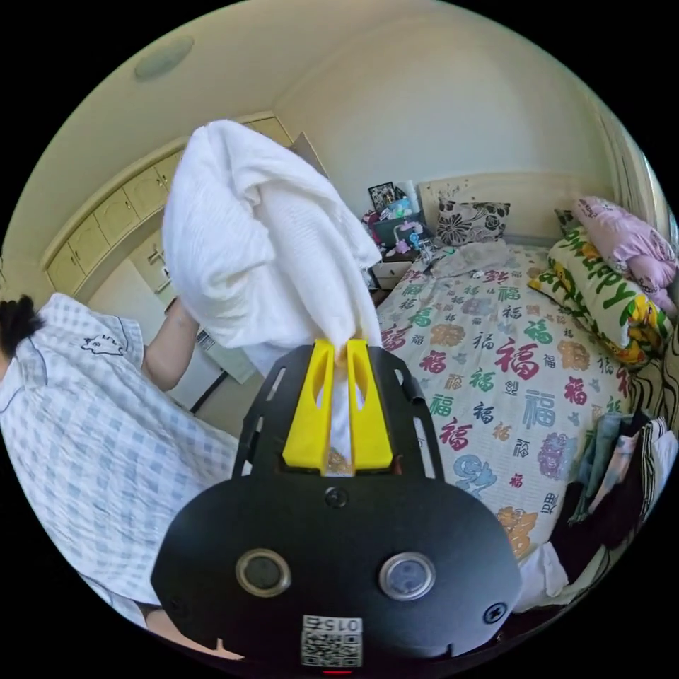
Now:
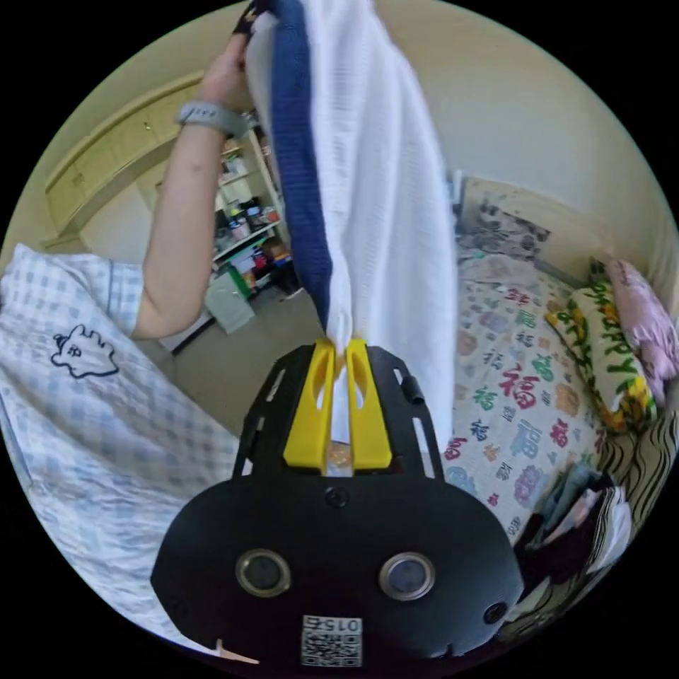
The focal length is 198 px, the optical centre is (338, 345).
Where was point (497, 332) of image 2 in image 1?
[483, 315]
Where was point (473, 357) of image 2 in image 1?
[463, 345]
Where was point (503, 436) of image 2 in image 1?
[512, 412]
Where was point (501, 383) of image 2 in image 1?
[497, 361]
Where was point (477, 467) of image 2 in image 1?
[489, 451]
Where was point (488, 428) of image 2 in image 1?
[492, 409]
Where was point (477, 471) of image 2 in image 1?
[490, 455]
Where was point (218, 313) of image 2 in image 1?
[228, 367]
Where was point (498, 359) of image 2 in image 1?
[488, 339]
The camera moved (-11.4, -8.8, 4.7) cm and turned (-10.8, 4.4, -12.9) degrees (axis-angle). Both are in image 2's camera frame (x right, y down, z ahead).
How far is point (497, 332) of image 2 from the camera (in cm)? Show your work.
In image 1: (483, 315)
Lens distortion: too large to triangulate
Estimated depth ≈ 81.0 cm
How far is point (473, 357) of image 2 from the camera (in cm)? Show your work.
In image 1: (463, 345)
Lens distortion: too large to triangulate
Estimated depth ≈ 76.7 cm
